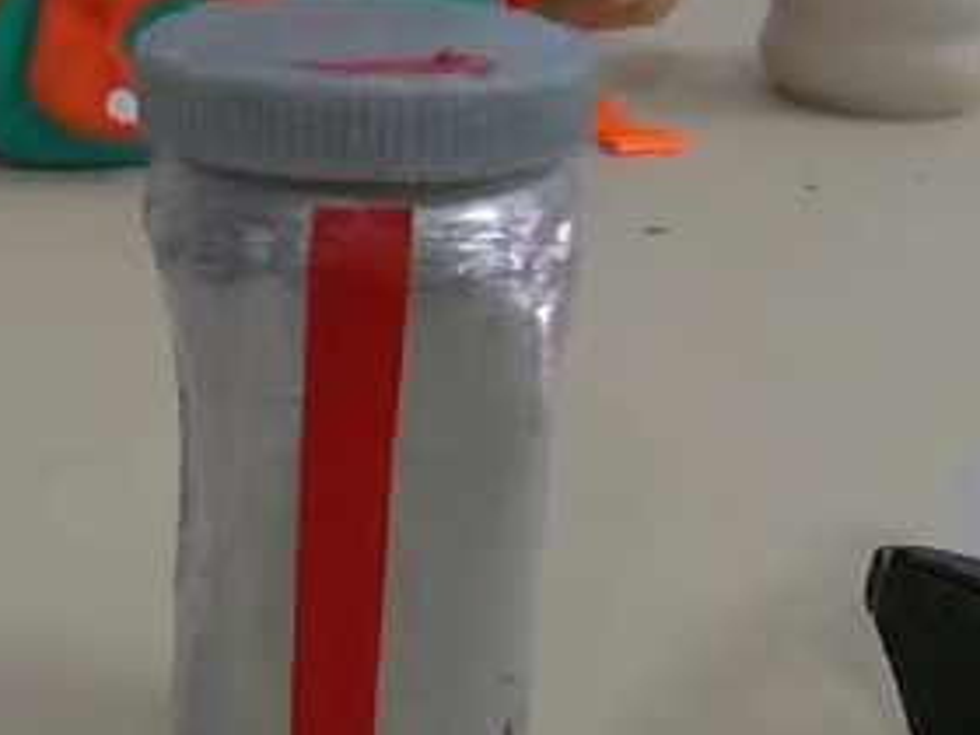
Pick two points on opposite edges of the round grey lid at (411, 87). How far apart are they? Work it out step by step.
Physical size ≈ 4.3 cm
Opposite edges: (141, 87), (593, 87)
Apparent size = 593 - 141 = 452 px
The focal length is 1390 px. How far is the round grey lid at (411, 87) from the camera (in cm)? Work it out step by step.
Depth = focal length * physical size / apparent size = 1390 * 4.3 / 452 = 13.2 cm
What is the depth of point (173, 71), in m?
0.131
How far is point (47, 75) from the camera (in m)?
0.435
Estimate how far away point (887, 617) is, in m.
0.101
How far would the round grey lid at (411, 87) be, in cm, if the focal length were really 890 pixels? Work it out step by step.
Depth = focal length * physical size / apparent size = 890 * 4.3 / 452 = 8.5 cm
